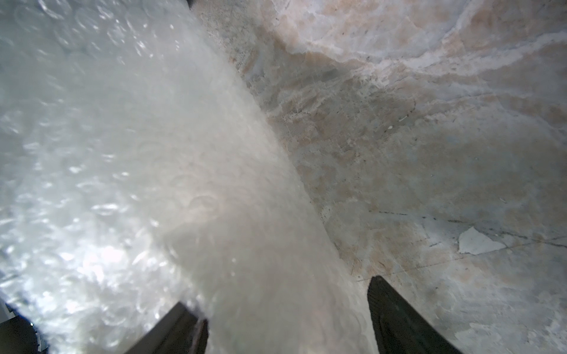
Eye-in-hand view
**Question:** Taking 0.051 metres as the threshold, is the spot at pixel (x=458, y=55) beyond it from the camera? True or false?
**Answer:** True.

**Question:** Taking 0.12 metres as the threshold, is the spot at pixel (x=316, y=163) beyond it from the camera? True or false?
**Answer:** True.

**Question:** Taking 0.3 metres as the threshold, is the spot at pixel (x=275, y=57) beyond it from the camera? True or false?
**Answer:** False.

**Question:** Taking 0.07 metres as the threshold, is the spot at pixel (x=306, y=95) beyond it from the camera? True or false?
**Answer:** True.

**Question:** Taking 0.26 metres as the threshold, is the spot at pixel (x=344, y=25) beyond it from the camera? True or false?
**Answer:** False.

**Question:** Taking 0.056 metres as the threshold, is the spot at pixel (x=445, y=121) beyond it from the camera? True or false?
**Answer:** True.

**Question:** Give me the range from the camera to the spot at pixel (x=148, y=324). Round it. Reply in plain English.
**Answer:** Looks like 0.07 metres.

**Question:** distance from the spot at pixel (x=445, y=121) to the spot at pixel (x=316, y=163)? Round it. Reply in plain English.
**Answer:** I get 0.08 metres.

